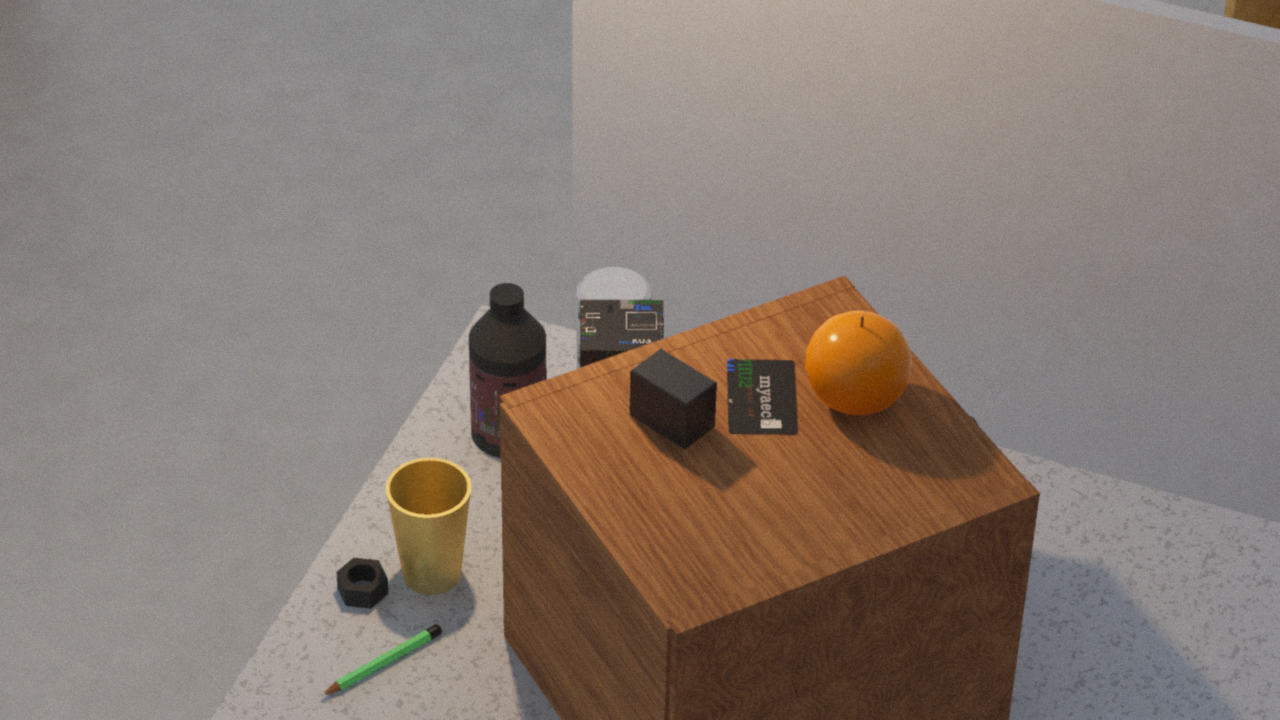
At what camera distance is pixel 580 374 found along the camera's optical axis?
2.556m

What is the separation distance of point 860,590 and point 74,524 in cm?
155.4

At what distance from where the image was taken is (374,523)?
280.6 centimetres

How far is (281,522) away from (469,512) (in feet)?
3.198

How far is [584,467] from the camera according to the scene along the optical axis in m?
2.478

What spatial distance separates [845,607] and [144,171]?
6.622ft

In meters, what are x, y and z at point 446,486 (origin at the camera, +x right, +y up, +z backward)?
(-0.164, -0.107, -2.729)

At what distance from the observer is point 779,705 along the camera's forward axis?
2.467 m

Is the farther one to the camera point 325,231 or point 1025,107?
point 325,231

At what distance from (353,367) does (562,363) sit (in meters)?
1.029

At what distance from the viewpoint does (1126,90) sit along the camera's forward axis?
9.532 feet

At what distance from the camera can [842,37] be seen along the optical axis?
2.987 metres

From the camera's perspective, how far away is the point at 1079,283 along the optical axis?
3068 millimetres

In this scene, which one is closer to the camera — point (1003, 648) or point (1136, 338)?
point (1003, 648)

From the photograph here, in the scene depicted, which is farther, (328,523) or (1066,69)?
(328,523)

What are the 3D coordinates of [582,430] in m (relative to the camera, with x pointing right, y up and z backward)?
(-0.045, -0.055, -2.508)

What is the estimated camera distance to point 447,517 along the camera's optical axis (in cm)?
267.3
